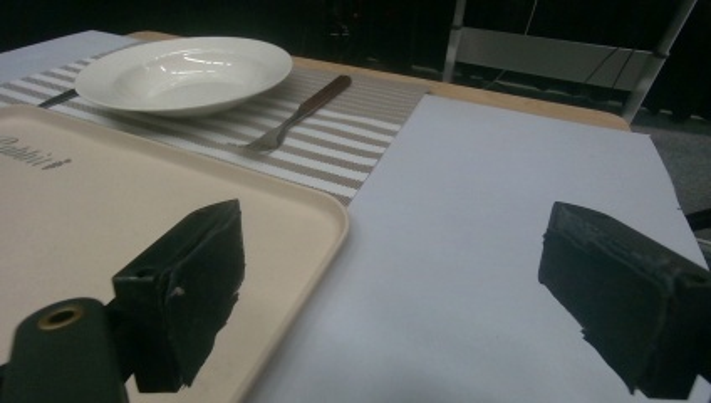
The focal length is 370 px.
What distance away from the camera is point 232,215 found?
3.30 inches

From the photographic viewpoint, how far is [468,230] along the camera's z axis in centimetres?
25.1

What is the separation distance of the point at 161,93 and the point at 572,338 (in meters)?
0.434

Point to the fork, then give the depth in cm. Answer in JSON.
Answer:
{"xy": [297, 113], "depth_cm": 37.2}

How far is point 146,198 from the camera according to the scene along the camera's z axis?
26.5 centimetres

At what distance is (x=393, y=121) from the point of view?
37.2cm

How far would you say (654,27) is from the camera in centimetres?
149.8

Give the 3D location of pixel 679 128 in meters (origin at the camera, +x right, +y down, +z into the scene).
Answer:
(1.563, -0.350, 1.741)

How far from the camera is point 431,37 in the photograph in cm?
196.5

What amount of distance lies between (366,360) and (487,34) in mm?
1669

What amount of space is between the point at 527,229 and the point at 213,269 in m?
0.233

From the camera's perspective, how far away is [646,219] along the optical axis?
26.5cm

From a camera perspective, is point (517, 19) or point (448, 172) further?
point (517, 19)

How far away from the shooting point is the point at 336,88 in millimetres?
416

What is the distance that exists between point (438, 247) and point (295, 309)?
103 millimetres

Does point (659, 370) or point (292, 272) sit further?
point (292, 272)

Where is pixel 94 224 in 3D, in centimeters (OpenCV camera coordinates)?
(-17.5, 1.5, 24.4)

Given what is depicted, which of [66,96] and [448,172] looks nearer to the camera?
[448,172]
